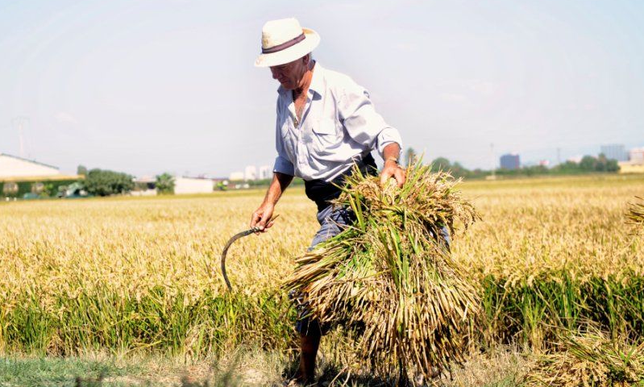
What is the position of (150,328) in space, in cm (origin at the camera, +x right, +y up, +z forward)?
(-139, -109, 567)

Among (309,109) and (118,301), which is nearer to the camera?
(309,109)

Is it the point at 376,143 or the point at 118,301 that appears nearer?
the point at 376,143

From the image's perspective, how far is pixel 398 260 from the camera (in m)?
3.96

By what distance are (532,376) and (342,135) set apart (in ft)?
6.71

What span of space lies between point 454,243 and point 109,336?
12.4ft

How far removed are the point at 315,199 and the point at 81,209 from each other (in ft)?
92.3

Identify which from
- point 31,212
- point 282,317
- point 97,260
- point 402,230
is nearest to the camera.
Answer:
point 402,230

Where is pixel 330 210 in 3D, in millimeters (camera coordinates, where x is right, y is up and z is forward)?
(51, -105, 4499)

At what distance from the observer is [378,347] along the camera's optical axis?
13.1 feet

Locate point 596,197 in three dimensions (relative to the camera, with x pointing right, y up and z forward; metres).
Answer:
(9.32, -0.12, 24.41)

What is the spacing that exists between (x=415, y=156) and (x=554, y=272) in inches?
82.0

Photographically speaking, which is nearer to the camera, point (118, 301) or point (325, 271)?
point (325, 271)

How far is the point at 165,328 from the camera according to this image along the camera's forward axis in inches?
220

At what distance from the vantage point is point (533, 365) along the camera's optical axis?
4.93 m

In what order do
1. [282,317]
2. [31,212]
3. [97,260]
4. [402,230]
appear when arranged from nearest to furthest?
[402,230] → [282,317] → [97,260] → [31,212]

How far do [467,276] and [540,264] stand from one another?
163 centimetres

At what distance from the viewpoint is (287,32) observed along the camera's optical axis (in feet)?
14.4

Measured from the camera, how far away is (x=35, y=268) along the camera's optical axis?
717 centimetres

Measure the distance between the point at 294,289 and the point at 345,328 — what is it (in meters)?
0.39

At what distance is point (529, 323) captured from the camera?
5.81m

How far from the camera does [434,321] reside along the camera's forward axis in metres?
3.92

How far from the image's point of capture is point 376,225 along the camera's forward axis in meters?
4.05
